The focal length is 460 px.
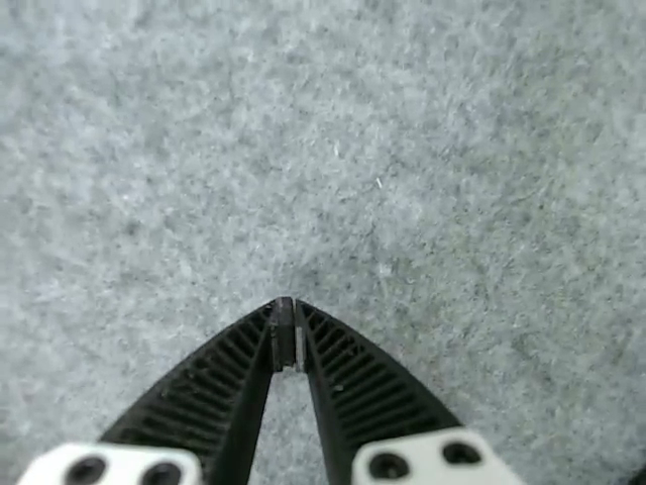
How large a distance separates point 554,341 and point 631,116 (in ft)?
0.213

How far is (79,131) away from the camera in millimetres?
110

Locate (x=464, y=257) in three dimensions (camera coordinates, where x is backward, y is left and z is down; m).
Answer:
(-0.126, -0.042, 0.006)

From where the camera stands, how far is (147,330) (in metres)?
0.119

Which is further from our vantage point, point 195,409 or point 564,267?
point 564,267

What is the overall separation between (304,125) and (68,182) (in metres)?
0.059

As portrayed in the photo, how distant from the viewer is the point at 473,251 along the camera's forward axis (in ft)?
0.412

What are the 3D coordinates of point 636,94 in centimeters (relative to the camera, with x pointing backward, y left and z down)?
(-12.3, -8.7, -3.8)

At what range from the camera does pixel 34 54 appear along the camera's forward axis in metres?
0.107

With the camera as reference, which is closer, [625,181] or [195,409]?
[195,409]

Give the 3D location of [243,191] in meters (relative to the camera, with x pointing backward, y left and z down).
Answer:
(-0.116, 0.017, -0.011)

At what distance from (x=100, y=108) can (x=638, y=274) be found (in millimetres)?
151

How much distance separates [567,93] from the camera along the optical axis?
0.397 ft

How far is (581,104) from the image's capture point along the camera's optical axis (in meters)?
0.122

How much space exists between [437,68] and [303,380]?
0.294ft

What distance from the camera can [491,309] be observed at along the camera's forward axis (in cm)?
12.9

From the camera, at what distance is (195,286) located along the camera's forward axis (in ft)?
0.389

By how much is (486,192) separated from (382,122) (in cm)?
3.4

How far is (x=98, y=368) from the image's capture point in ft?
0.393

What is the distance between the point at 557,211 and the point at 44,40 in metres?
0.136
